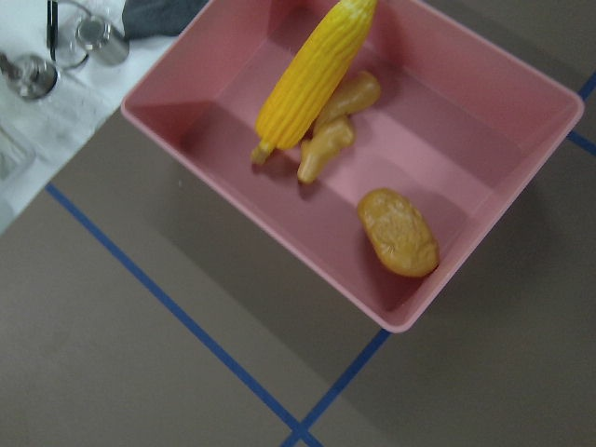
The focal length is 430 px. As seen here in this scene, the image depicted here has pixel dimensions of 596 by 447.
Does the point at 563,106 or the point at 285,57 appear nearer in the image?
the point at 563,106

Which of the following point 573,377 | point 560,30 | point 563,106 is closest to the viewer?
point 563,106

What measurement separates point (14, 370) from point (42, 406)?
52mm

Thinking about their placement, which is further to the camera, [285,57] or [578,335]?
[285,57]

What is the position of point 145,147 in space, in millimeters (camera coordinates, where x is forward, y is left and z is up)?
(492, 173, 89)

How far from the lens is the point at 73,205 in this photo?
0.492 meters

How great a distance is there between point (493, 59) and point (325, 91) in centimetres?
14.9

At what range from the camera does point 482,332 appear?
0.409 meters

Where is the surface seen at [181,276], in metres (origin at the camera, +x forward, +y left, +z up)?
(0.460, 0.124, -0.053)

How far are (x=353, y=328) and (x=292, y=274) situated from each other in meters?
0.080

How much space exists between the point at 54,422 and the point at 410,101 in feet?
1.643

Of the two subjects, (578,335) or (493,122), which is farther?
(493,122)

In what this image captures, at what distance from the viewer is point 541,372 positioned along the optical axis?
397mm

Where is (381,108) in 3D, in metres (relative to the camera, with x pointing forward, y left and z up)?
(0.458, -0.088, 0.124)

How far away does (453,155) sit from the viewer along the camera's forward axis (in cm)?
43.9

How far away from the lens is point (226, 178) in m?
0.467

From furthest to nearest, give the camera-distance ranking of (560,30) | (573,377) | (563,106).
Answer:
(560,30) > (573,377) > (563,106)

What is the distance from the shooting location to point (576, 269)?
40.7 centimetres

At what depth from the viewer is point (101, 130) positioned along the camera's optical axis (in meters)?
0.505

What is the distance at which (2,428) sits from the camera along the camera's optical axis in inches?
17.95

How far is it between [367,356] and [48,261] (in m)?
0.362

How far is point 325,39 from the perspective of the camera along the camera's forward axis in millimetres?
398

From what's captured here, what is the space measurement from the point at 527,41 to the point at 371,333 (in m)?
0.345
